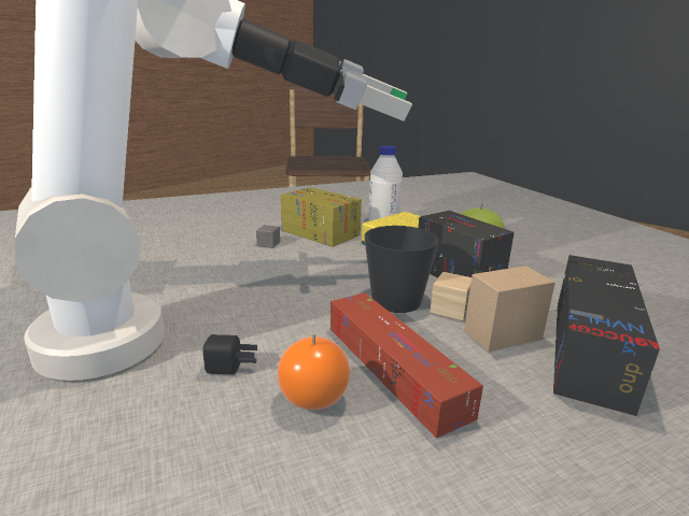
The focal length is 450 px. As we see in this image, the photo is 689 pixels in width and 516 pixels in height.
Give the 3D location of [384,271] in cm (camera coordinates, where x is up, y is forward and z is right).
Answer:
(-1.6, 53.6, 4.8)

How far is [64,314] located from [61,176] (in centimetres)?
13.2

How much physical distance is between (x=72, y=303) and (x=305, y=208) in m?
0.42

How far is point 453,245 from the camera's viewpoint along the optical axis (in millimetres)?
619

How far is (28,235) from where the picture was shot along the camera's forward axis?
1.206 ft

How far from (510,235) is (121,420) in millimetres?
499

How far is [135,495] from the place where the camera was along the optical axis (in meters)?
0.32

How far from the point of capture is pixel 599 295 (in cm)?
46.0

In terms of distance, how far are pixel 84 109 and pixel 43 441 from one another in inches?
10.63

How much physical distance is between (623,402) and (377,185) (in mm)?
522

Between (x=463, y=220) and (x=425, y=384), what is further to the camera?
(x=463, y=220)

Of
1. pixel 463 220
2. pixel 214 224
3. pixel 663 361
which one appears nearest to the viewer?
pixel 663 361

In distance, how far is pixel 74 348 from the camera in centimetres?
41.7

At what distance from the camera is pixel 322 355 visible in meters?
0.38

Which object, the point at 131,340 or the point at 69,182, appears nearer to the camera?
the point at 69,182

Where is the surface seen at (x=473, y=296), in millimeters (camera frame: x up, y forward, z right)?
(-42, 500, 143)

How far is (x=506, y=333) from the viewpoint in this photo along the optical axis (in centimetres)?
48.6

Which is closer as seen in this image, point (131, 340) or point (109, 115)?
point (109, 115)

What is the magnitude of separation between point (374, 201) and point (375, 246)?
31.2 centimetres

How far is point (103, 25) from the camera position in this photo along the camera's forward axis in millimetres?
360

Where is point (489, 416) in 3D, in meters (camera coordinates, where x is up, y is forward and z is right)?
(-0.139, 0.396, 0.127)

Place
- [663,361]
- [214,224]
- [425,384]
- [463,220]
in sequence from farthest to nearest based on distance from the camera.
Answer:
[214,224]
[463,220]
[663,361]
[425,384]

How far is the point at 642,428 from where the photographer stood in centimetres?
38.7
